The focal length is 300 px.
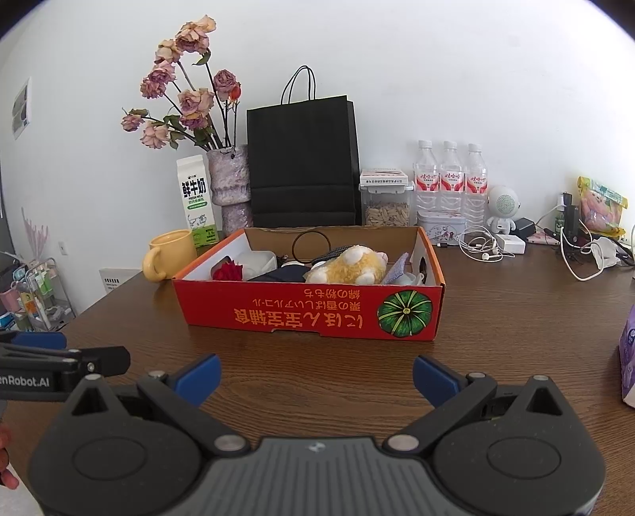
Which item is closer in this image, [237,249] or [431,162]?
[237,249]

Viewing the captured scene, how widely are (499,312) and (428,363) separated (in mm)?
303

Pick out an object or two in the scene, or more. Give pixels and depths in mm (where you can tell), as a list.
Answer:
- red rose (229, 272): 403 mm
- purple packet (629, 353)
- yellow plush toy (349, 266): 336 mm
- red cardboard box (301, 313): 326 mm
- seed jar (387, 202): 601 mm
- yellow mug (168, 254): 513 mm

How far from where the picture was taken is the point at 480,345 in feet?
0.968

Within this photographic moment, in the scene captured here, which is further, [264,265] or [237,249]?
[237,249]

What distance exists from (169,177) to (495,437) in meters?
1.028

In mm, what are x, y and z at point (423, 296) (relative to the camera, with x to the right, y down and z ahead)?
(107, 10, 287)

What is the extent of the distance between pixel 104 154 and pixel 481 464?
133.0cm

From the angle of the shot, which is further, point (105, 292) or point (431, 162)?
point (105, 292)

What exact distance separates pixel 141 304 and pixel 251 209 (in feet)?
1.195

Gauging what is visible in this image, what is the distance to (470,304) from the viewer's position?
14.69 inches

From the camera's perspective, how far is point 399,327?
310 mm

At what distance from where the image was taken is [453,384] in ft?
0.308

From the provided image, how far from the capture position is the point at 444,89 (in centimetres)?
54.1

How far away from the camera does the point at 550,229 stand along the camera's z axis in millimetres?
589

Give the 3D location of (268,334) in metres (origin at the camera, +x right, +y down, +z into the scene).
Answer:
(-0.060, 0.057, 0.349)

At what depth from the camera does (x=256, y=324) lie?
34.8 centimetres

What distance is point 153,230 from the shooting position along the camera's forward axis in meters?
0.952
